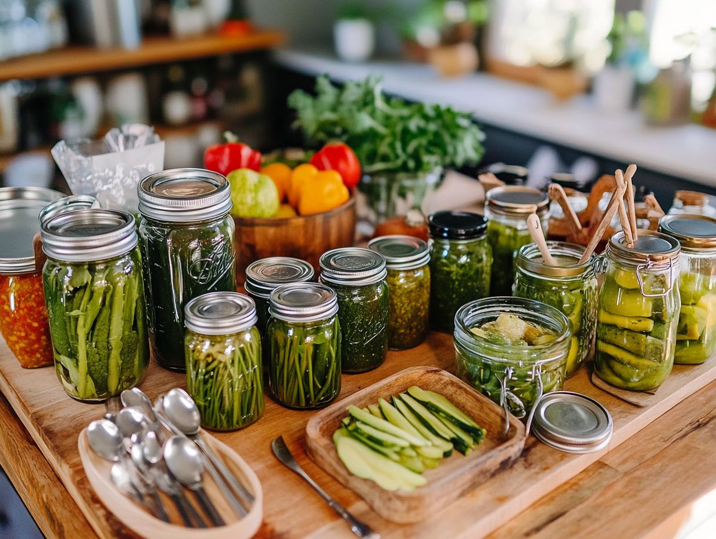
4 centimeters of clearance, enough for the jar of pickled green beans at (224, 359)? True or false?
False.
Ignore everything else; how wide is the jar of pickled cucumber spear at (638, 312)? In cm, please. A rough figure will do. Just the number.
8
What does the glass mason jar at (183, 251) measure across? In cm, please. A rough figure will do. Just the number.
10
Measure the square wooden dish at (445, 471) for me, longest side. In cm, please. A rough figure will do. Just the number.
20
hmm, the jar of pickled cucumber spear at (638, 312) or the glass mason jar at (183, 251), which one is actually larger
glass mason jar
